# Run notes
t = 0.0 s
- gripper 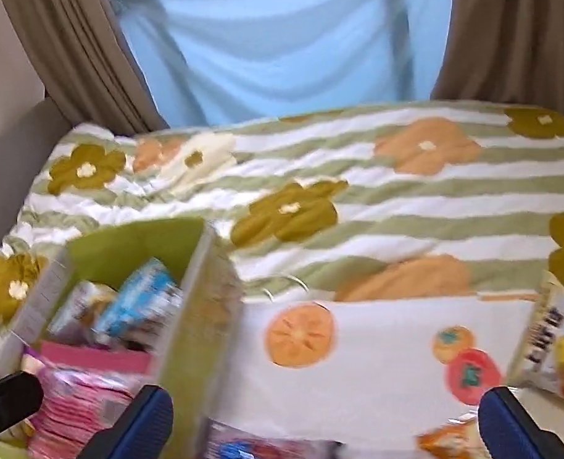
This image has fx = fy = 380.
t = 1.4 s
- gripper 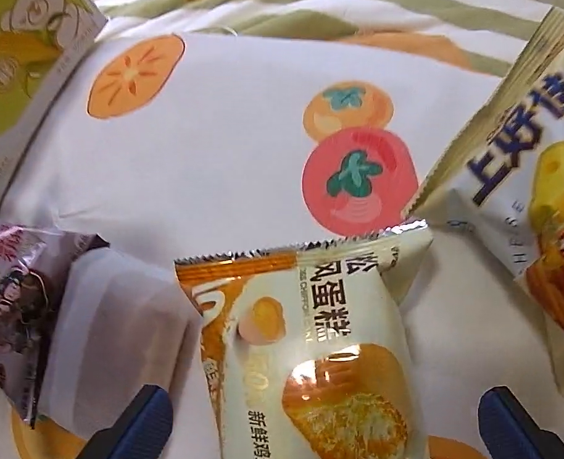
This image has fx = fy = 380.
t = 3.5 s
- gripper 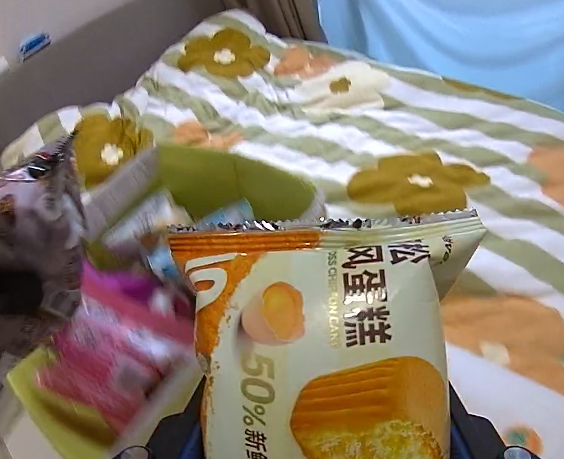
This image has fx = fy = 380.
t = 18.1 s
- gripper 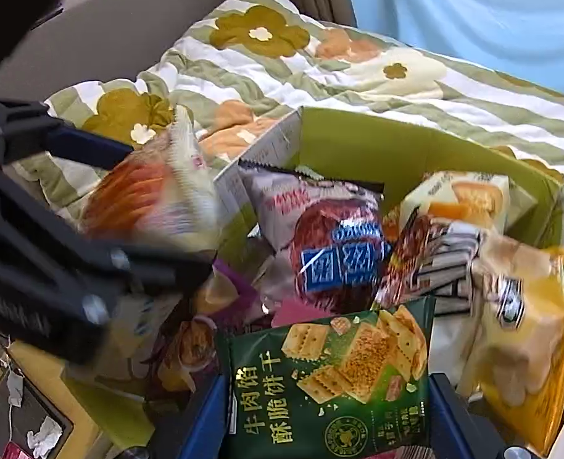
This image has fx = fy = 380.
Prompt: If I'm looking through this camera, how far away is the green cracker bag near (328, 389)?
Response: Around 4.1 in.

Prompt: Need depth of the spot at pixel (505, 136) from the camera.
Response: Around 30.8 in.

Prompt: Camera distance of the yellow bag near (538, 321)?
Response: Around 5.0 in.

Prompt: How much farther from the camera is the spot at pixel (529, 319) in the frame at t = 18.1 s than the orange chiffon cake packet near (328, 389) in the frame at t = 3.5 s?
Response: 1.8 in.

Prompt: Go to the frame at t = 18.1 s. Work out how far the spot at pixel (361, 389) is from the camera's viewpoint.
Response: Around 4.0 in.

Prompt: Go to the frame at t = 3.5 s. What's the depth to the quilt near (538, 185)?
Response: Around 27.6 in.

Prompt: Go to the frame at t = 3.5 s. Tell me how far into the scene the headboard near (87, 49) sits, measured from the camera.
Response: Around 44.0 in.

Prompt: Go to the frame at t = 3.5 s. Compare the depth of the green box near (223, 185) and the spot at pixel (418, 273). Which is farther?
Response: The green box near (223, 185).

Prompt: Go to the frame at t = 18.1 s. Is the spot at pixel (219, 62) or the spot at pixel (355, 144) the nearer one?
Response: The spot at pixel (355, 144).

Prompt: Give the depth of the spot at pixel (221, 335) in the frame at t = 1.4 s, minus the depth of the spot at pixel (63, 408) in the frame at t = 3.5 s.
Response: -5.7 in.

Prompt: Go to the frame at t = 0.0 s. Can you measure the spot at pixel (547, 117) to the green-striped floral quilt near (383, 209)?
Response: Around 27.8 in.

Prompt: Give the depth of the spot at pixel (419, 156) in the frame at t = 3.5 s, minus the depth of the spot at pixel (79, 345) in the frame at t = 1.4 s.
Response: 26.9 in.

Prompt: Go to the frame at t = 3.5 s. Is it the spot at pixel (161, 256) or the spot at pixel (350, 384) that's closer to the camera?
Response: The spot at pixel (350, 384).

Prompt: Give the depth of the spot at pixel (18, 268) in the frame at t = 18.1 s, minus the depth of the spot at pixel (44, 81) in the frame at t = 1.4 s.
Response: -6.6 in.

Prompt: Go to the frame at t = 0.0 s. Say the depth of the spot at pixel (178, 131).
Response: Around 59.0 in.

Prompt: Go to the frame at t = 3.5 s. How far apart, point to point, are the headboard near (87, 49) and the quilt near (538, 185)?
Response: Around 56.4 in.

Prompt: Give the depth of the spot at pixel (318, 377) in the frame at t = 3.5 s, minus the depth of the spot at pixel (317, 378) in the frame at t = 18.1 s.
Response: -0.9 in.

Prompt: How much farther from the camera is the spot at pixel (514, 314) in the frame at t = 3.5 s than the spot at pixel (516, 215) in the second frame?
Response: 16.2 in.

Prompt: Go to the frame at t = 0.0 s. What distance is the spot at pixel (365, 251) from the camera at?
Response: Around 28.6 in.

